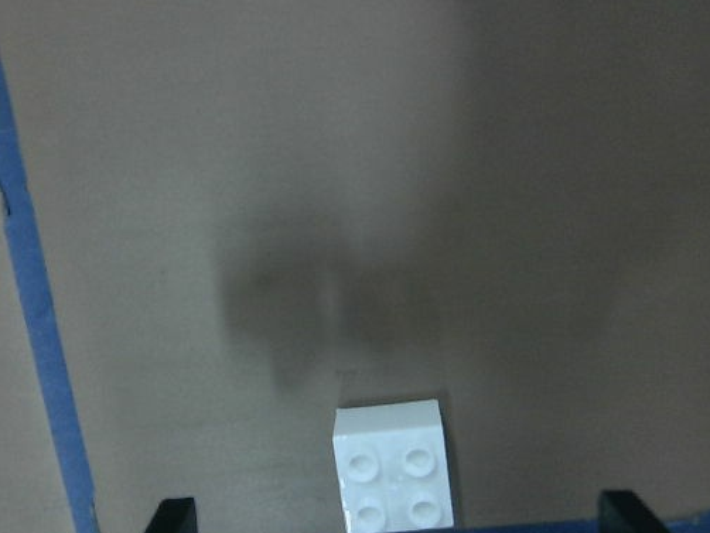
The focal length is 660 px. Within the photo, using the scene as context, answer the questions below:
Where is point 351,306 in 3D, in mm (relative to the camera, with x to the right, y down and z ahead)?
(-1, 12, 201)

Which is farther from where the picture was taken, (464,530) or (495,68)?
(464,530)

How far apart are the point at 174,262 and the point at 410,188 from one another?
75 mm

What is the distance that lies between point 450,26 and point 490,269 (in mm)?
70

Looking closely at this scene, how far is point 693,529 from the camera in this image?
0.211m

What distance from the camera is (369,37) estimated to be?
0.609 feet

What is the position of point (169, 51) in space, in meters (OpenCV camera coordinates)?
(-0.053, -0.062, 0.188)

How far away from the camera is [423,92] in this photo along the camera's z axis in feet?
0.617

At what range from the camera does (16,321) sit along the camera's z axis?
0.672 ft

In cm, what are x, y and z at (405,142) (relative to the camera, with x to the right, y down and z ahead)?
(1.5, -3.6, 19.1)

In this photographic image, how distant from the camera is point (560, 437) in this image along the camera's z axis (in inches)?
8.13

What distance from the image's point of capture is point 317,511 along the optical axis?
0.215 m

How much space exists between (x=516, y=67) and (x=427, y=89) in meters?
0.025

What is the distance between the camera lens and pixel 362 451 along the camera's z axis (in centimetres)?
19.0

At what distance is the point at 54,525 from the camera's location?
0.218 metres

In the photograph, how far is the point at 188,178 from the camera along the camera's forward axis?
0.638 feet

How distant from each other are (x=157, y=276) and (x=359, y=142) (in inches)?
2.92

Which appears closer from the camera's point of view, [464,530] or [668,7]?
[668,7]

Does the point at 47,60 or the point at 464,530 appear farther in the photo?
the point at 464,530

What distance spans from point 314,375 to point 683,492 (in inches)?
4.83

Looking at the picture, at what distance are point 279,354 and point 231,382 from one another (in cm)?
1.8
